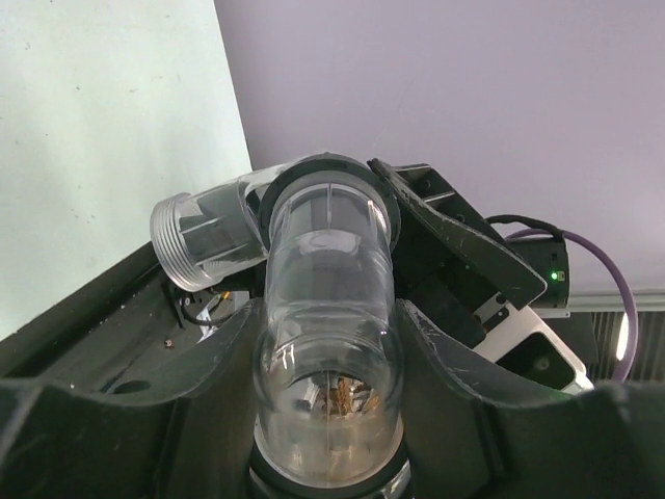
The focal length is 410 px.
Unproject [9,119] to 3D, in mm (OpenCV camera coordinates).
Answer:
(-260, -106, 320)

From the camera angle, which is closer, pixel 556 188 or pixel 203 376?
pixel 203 376

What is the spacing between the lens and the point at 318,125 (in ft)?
2.525

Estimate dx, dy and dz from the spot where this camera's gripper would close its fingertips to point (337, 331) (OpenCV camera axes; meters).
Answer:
(0.002, 0.004, -0.036)

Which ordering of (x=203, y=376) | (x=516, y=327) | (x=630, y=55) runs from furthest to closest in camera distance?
(x=630, y=55)
(x=516, y=327)
(x=203, y=376)

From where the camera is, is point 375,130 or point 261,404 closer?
point 261,404

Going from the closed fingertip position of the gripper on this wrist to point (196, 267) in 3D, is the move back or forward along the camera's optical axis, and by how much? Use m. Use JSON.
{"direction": "forward", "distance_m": 0.093}

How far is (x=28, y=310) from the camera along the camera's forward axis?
1.073 ft

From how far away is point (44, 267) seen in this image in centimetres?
34.2

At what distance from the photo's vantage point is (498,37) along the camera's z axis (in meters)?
0.652

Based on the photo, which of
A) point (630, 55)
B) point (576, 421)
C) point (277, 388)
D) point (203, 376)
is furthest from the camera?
point (630, 55)

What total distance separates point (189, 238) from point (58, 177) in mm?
212

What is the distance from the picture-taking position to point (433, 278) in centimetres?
25.3

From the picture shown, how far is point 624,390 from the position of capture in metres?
0.035

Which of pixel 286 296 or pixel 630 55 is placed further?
pixel 630 55

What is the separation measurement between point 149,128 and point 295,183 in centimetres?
38.2

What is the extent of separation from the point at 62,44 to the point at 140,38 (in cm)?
12.1

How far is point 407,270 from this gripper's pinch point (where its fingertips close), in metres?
0.117

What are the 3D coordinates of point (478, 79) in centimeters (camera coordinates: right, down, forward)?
(24.1, -29.4, 68.4)

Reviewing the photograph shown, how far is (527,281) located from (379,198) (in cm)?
10.0

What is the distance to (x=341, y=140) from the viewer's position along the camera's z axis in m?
0.774

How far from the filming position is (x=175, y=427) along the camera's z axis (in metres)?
0.058

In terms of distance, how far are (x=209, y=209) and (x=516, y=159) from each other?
0.646 metres

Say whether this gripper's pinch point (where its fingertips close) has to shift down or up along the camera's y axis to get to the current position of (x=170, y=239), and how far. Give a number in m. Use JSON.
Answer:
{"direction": "up", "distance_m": 0.025}

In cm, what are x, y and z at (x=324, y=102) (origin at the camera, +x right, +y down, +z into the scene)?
(-2.1, -27.8, 75.0)

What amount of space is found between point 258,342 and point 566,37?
738 mm

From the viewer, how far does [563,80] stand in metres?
0.658
